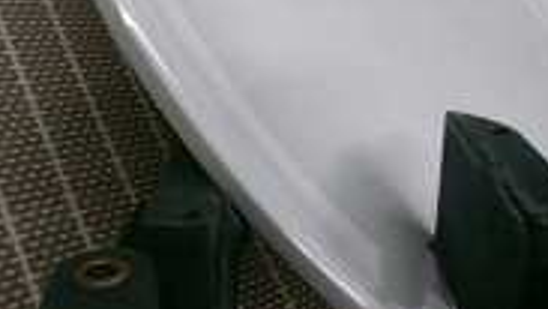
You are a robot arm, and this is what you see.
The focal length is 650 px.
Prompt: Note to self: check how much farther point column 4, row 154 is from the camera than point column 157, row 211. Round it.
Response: 2 in.

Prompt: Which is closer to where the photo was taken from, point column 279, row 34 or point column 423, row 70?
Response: point column 279, row 34

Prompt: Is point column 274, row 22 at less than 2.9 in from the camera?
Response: No

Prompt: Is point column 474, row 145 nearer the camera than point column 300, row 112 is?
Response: Yes

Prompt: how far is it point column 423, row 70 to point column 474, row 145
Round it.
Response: About 3 in apart.

